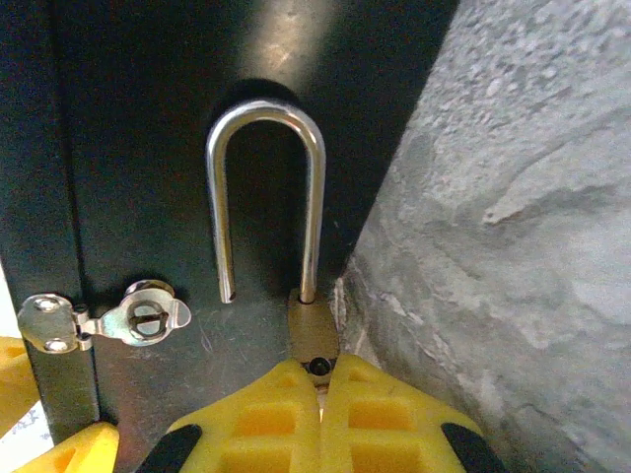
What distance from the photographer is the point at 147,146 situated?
0.078 meters

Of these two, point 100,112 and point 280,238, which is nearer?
point 100,112

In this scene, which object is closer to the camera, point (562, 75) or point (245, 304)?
point (562, 75)

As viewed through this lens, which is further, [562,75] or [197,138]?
[197,138]

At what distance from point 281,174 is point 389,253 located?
0.034m

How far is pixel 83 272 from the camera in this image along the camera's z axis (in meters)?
0.090

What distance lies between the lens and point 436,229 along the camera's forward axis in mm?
83

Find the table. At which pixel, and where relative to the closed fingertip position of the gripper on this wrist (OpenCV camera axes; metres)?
[513,246], offset (0.033, -0.034, -0.028)

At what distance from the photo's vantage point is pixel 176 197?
0.086 metres

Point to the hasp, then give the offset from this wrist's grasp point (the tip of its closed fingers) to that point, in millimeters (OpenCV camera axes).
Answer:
(138,315), offset (-47, -15, 5)

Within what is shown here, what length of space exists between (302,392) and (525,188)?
0.055 metres

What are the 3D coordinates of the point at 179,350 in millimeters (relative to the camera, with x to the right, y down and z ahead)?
(-42, 35, 118)

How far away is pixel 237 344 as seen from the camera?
0.124 meters

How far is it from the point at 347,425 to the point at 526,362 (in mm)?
31

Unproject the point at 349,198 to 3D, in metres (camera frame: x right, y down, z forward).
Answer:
(0.009, -0.010, 0.101)

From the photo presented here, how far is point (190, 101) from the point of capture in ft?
0.246

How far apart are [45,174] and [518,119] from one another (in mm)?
88

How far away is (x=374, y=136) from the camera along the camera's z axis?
91 mm

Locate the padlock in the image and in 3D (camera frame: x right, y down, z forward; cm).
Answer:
(314, 330), at (-0.1, 2.4, 10.0)

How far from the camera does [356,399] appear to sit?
72 mm
